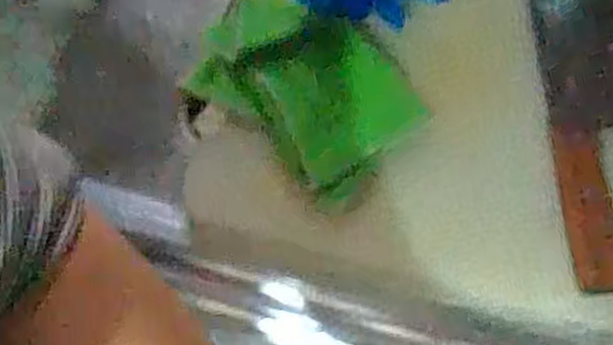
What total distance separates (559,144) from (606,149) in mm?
33

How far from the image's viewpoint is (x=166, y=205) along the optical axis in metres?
0.54

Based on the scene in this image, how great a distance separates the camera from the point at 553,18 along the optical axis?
627 mm

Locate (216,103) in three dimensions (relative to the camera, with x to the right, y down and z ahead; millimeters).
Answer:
(-65, -50, 550)

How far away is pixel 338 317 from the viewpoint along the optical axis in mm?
522

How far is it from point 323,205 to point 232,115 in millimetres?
91

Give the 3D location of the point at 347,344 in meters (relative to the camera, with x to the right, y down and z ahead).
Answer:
(0.027, 0.113, 0.525)

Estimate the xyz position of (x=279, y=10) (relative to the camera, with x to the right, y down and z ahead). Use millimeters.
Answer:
(-20, -119, 551)

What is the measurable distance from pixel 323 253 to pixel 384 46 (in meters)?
0.15

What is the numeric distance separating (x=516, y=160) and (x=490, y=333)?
4.56 inches

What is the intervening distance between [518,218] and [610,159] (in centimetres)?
7.8

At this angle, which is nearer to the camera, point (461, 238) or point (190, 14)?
point (461, 238)

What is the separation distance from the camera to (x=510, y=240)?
1.703ft

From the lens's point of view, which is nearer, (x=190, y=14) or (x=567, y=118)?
(x=567, y=118)

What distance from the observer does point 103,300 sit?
0.32m

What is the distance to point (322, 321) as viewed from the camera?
524 millimetres

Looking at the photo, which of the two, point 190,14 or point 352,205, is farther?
point 190,14

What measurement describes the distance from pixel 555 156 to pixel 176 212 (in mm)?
265

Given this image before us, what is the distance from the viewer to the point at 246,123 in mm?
547

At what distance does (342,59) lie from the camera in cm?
55.0

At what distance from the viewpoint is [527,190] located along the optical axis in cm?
52.4
